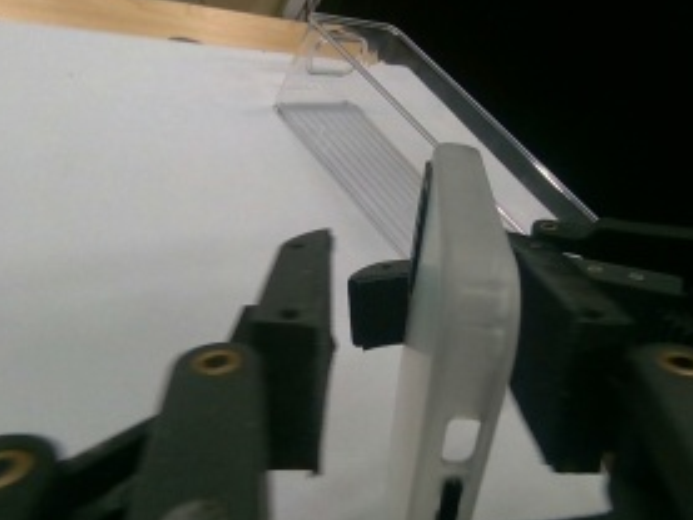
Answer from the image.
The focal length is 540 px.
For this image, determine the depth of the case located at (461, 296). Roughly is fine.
Looks like 8 cm.
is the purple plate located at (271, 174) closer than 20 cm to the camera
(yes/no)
This image doesn't seem to have a purple plate in it.
